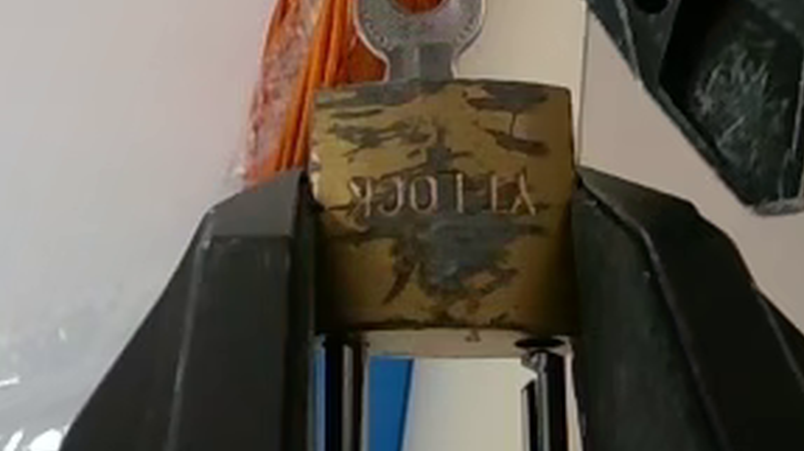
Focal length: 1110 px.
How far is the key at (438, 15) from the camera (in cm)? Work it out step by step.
True size: about 1.2 cm
Endpoints: (357, 15), (483, 15)
Apparent size = 483 - 357 = 126 px
Depth = focal length * true size / apparent size = 1110 * 1.2 / 126 = 10.6 cm
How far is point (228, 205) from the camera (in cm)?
9.2
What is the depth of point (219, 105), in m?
0.735
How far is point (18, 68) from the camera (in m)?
0.719
